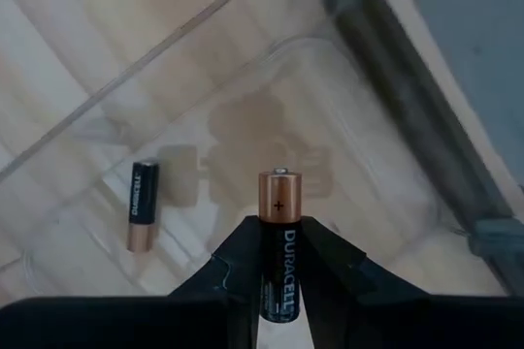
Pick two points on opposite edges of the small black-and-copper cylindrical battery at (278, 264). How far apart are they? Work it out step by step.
Physical size ≈ 4.6 cm
Endpoints: (277, 322), (280, 169)
Size in pixels = sqrt((280 - 277)^2 + (322 - 169)^2) = 153 px
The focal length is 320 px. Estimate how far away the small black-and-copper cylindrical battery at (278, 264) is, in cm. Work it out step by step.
Depth = focal length * physical size / size in pixels = 320 * 4.6 / 153 = 9.6 cm
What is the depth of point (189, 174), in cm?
17.9
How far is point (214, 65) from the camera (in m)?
0.171
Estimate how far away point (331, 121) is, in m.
0.176
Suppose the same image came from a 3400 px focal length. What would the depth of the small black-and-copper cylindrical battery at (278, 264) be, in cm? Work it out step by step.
Depth = focal length * physical size / size in pixels = 3400 * 4.6 / 153 = 102.2 cm
